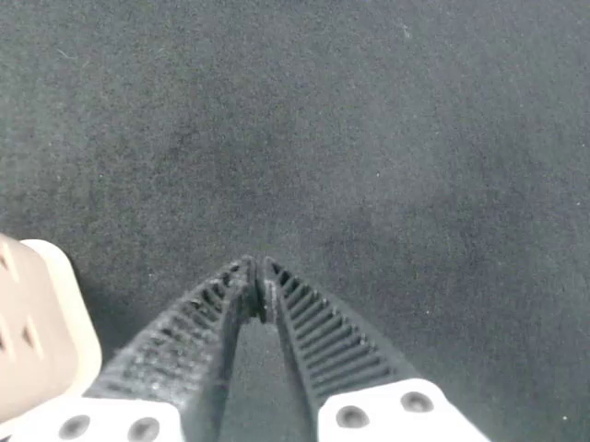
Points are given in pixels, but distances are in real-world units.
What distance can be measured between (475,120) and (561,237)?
7.2 centimetres

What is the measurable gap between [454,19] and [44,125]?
0.221 m

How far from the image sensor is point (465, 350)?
193 millimetres

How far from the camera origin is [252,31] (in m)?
0.223

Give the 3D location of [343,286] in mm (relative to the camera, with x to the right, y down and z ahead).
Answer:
(25, 33, 194)

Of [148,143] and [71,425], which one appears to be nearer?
[71,425]

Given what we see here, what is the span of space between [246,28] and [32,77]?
0.362 feet

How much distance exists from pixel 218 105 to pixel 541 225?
171mm

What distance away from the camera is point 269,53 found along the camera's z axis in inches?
8.67

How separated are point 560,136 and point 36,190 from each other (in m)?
0.261

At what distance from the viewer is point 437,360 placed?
0.627 feet

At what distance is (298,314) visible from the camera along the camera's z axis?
10.5cm

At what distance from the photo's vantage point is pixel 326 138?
0.211m

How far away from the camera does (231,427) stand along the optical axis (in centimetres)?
17.8

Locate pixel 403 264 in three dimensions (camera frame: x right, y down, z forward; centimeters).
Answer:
(5.4, 2.4, 19.9)

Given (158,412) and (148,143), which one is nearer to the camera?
(158,412)

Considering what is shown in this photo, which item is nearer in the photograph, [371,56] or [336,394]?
[336,394]

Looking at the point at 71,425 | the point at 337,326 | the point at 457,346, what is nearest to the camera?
the point at 71,425

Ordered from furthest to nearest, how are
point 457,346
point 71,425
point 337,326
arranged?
point 457,346 > point 337,326 > point 71,425

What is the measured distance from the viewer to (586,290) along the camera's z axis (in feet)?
0.660

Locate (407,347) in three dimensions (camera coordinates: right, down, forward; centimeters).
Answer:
(5.4, 6.1, 19.3)

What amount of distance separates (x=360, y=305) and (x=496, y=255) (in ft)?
0.233

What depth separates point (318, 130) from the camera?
212 millimetres
